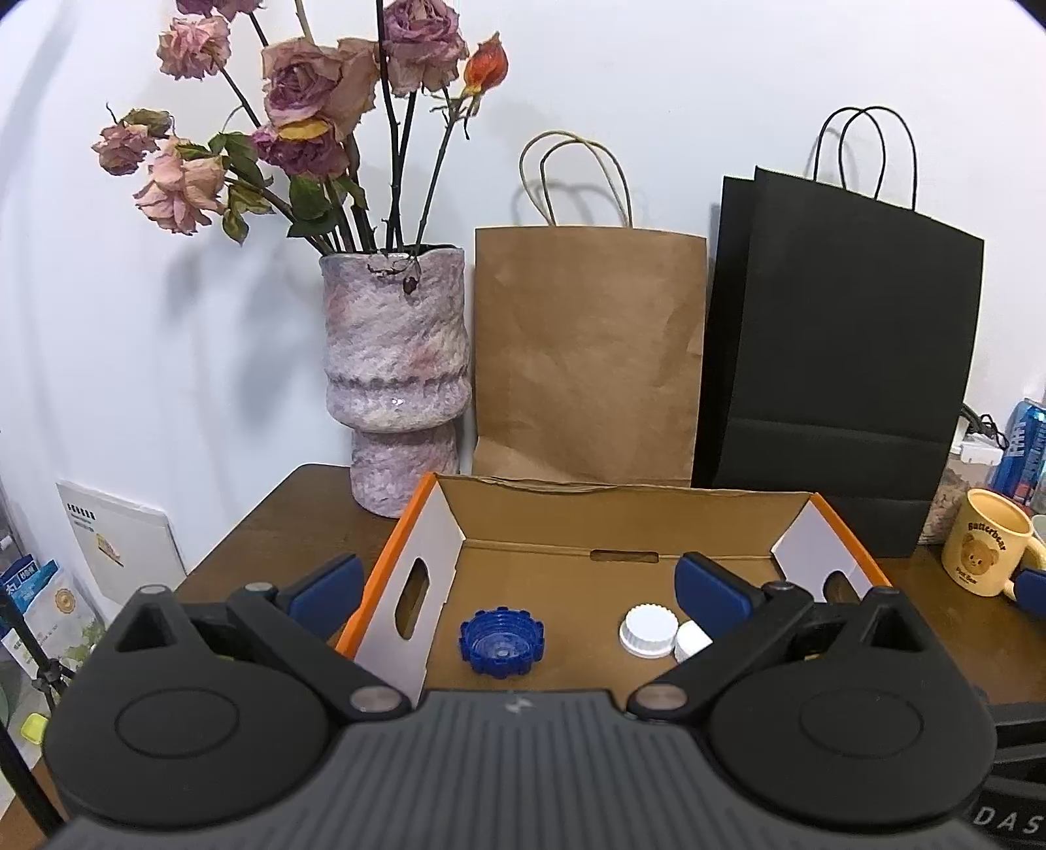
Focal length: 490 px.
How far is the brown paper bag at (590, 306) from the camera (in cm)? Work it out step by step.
Real size ≈ 20.4 cm
Edges: (474, 302), (704, 311)
Size in pixels = √((704 - 474)² + (311 - 302)²) = 230 px
Distance from the camera = focal length · real size / size in pixels = 490 · 20.4 / 230 = 43.5 cm
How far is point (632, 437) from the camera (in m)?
0.42
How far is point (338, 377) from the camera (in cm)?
38.3
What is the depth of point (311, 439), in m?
0.56
